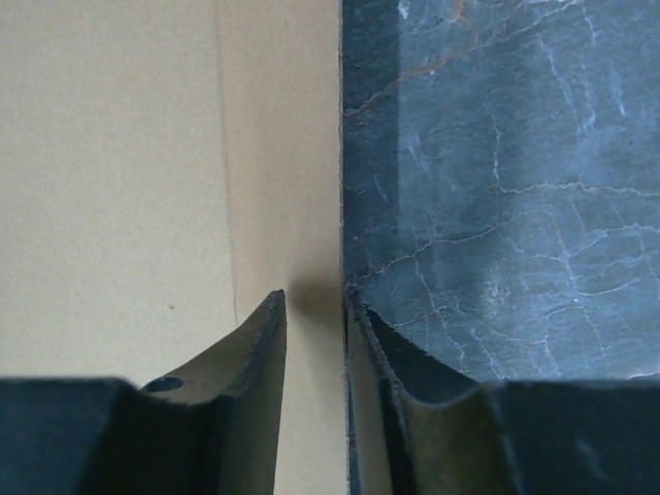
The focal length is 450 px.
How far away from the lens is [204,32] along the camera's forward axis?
0.161 metres

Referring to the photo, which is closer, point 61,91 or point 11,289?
point 61,91

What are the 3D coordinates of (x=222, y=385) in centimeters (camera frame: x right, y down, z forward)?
(-1.8, 2.3, 7.3)

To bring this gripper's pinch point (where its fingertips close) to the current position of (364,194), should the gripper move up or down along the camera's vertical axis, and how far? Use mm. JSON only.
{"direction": "up", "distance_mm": 36}

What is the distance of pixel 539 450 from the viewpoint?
3.1 cm

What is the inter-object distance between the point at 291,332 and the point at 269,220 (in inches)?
1.78

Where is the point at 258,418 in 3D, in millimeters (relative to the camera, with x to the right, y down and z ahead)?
(-13, 32, 82)

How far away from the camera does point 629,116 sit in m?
0.135

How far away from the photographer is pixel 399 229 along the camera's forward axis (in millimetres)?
160

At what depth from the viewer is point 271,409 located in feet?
0.340

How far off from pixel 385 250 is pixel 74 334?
15.3 centimetres

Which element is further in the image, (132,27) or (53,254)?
(53,254)

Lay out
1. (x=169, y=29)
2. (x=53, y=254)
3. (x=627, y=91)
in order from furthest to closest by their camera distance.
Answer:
1. (x=53, y=254)
2. (x=169, y=29)
3. (x=627, y=91)

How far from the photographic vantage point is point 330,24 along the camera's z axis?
0.151 m

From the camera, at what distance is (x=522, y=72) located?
0.460 feet

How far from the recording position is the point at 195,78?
0.165 m

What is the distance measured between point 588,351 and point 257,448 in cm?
12.3

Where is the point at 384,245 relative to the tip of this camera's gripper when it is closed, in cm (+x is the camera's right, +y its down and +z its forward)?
(2.4, -1.8, 1.3)

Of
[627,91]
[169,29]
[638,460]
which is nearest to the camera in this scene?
[638,460]

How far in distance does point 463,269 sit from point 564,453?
0.130 m

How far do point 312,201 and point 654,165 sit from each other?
0.356 ft

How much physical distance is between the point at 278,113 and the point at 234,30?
0.033 meters

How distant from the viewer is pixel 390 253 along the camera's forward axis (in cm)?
16.2

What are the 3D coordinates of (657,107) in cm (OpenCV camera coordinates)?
(9.7, -4.1, 13.3)

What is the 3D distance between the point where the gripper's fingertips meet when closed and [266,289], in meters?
0.033

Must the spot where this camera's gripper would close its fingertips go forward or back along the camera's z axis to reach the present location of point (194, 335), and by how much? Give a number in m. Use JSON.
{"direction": "forward", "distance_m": 0.040}
